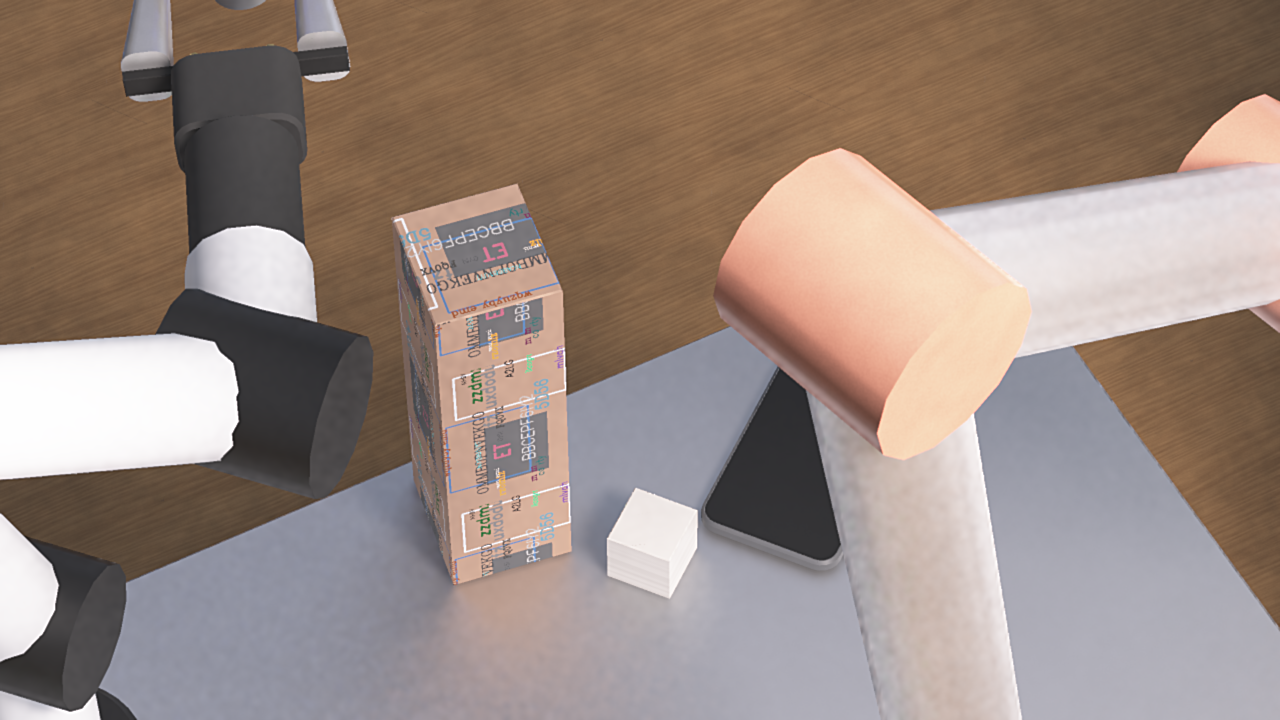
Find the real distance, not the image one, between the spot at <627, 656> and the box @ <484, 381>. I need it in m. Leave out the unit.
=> 0.19
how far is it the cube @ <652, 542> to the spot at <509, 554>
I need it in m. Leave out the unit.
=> 0.08
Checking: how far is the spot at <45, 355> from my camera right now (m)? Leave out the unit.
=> 1.73
